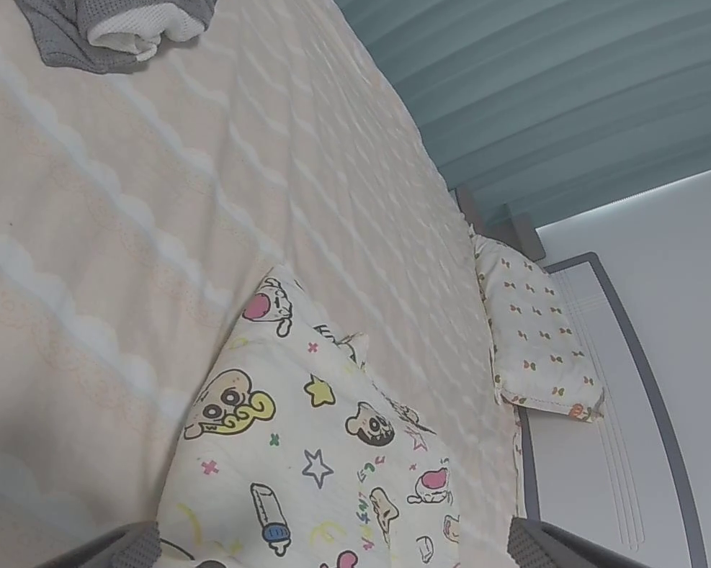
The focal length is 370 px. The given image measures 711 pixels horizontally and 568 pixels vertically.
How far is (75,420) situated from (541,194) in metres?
1.890

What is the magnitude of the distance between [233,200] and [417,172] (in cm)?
76.1

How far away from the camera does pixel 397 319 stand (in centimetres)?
48.5

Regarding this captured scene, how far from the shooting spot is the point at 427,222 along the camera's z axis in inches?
33.26

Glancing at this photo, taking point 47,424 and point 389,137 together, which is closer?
point 47,424

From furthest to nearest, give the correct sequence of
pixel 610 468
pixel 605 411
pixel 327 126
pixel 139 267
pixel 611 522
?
pixel 605 411
pixel 610 468
pixel 611 522
pixel 327 126
pixel 139 267

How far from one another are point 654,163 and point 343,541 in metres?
1.999

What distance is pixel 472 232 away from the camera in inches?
54.92

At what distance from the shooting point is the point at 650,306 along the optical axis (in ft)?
3.734

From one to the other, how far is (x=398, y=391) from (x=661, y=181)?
1.875 meters

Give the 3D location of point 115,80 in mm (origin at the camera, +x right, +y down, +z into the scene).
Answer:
(-165, -150, 221)

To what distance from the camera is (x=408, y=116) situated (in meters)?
1.128

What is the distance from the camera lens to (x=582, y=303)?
1301mm

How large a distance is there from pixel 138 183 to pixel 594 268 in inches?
63.25

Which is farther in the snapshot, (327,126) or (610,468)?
(610,468)

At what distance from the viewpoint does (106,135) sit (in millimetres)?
201

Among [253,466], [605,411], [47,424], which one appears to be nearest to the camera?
[47,424]

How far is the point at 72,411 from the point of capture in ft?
0.424

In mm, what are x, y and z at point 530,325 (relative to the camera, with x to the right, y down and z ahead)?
(541, 117, 1094)

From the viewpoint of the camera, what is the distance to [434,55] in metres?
1.306

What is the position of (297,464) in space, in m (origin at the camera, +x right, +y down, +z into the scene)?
(-0.031, 0.098, 0.186)

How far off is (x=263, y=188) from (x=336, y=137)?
255 mm

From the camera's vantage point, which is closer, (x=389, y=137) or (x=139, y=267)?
(x=139, y=267)
